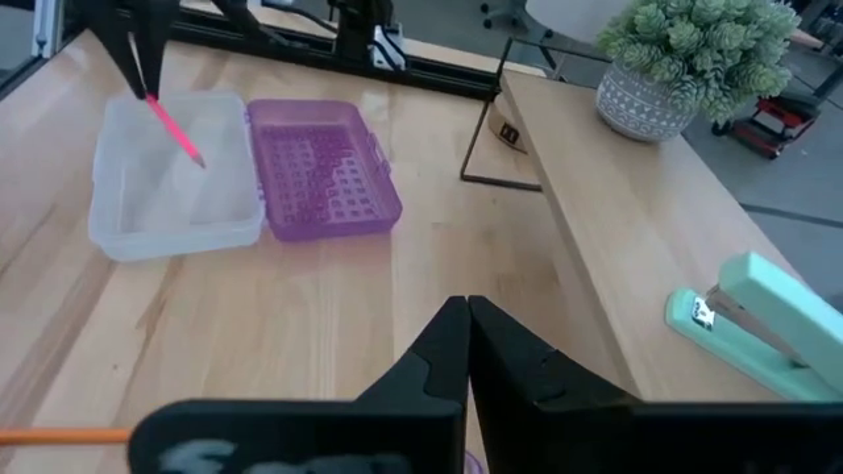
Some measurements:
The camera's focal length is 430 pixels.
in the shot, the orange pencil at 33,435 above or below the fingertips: below
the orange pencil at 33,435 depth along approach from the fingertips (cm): 10.3
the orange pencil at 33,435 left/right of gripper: left
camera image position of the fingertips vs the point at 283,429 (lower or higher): higher
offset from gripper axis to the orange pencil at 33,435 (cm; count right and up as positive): -24.9, -14.7
